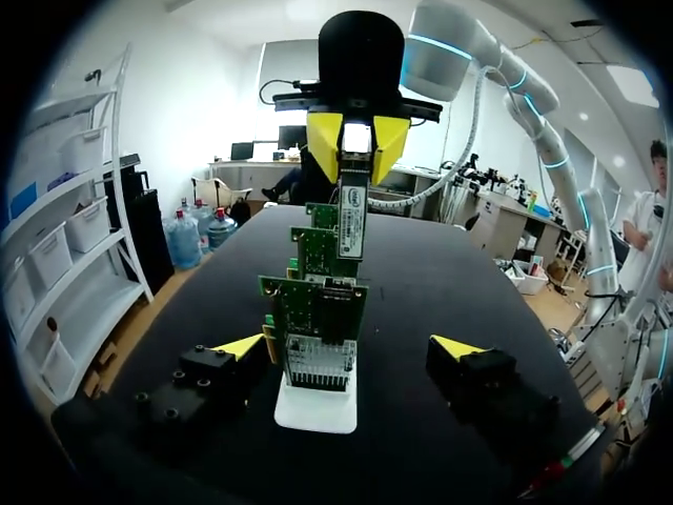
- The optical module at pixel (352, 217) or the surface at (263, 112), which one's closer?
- the optical module at pixel (352, 217)
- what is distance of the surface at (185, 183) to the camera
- about 185.9 cm
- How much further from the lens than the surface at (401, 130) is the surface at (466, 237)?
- about 51.3 cm
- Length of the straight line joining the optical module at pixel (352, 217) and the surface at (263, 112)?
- about 333.5 cm
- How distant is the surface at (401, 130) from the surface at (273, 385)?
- about 26.2 cm
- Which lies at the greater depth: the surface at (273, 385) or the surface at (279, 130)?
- the surface at (279, 130)
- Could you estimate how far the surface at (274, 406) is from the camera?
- about 17.8 cm
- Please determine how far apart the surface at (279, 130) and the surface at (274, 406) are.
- about 292.0 cm
